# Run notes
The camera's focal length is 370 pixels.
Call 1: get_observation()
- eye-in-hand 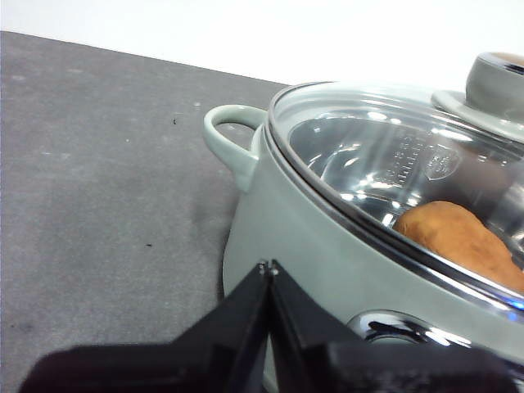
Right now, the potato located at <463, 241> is 5.3 in from the gripper tips.
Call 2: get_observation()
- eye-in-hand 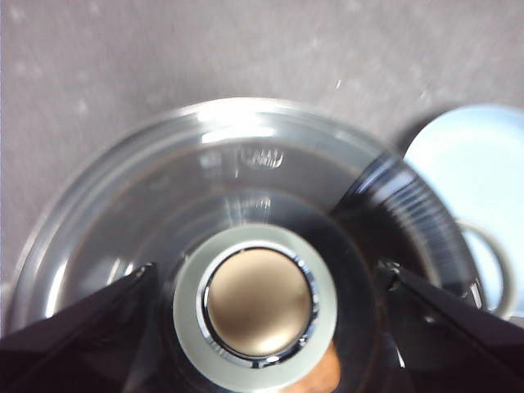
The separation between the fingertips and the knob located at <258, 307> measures 0.7 in.
